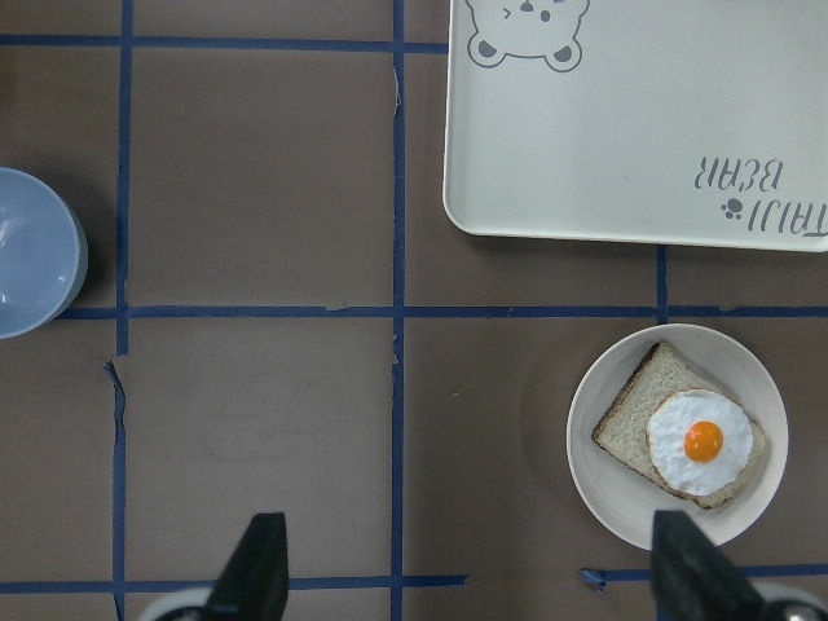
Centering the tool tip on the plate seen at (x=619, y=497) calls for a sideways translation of 16.3 centimeters right.
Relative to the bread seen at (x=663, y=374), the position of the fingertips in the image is lower.
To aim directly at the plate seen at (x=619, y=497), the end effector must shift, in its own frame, down.
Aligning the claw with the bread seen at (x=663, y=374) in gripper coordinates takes 19.9 centimeters right and 3.7 centimeters down.
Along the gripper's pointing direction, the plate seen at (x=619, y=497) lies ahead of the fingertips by 35.8 centimeters.
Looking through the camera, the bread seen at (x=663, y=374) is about 52.4 centimeters away.
